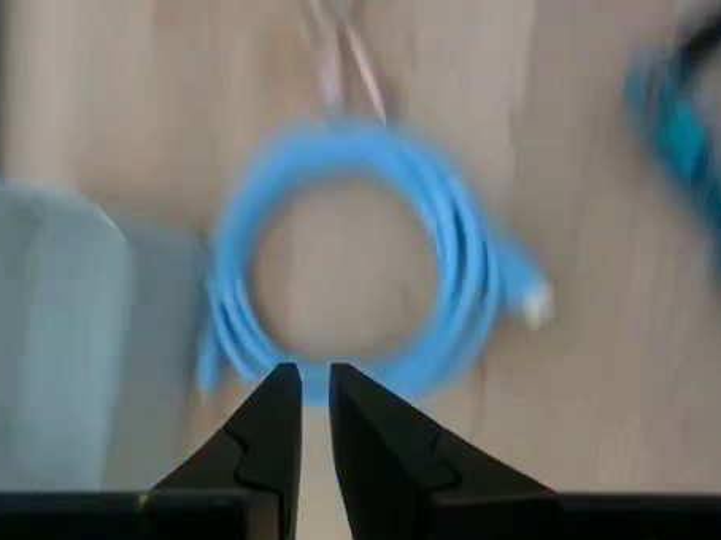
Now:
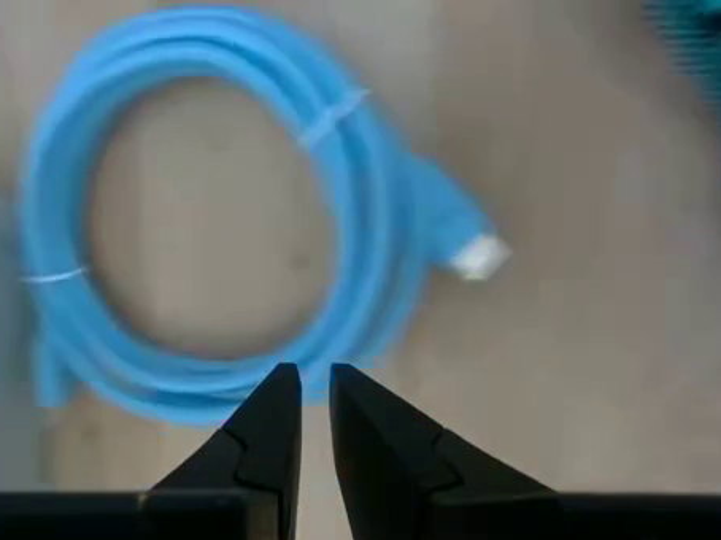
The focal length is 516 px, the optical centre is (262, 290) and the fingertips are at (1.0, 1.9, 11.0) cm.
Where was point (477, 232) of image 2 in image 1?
[537, 285]
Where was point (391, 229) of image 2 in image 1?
[479, 275]
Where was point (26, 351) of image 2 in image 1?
[194, 344]
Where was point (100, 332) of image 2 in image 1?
[249, 333]
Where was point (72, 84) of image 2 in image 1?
[263, 170]
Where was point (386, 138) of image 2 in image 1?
[481, 216]
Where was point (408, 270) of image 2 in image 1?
[488, 306]
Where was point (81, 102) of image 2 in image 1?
[269, 185]
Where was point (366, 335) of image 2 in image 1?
[456, 348]
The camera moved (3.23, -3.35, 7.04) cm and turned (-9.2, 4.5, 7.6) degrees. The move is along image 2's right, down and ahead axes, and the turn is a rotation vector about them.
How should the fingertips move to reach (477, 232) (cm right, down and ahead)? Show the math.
In image 1: (537, 285)
Lens distortion: small
Corrected for the turn = (537, 285) rotated by (9.2, -4.5, -7.6) degrees = (483, 170)
Parallax in y = 170 - 232 = -62 px
Pixels from centre = 170 - 290 = -120 px
Depth = (focal length × move down - pixels from centre × move ahead) / parallax = (516 × (-3.35) - (-120) × 7.04) / (-62) = (-1728.6 - (-844.8)) / (-62) = -883.8 / (-62) = 14.3 cm
Right of the camera = (x - centre x) × depth / focal length = (477 - 262) × 14.3 / 516 = 6.0 cm
Down from the camera = (y - centre y) × depth / focal length = (232 - 290) × 14.3 / 516 = -1.6 cm
From the fingertips = (right, down, depth) - fingertips = (6.0, -1.6, 14.3) - (1.0, 1.9, 11.0) = (5.0, -3.5, 3.3) cm
Between the fingers? no
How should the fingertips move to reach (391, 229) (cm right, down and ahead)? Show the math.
In image 1: (479, 275)
Lens distortion: small
Corrected for the turn = (479, 275) rotated by (9.2, -4.5, -7.6) degrees = (428, 167)
Parallax in y = 167 - 229 = -62 px
Pixels from centre = 167 - 290 = -123 px
Depth = (focal length × move down - pixels from centre × move ahead) / parallax = (516 × (-3.35) - (-123) × 7.04) / (-62) = (-1728.6 - (-865.92)) / (-62) = -862.68 / (-62) = 13.9 cm
Right of the camera = (x - centre x) × depth / focal length = (391 - 262) × 13.9 / 516 = 3.5 cm
Down from the camera = (y - centre y) × depth / focal length = (229 - 290) × 13.9 / 516 = -1.6 cm
From the fingertips = (right, down, depth) - fingertips = (3.5, -1.6, 13.9) - (1.0, 1.9, 11.0) = (2.5, -3.5, 2.9) cm
Between the fingers? no
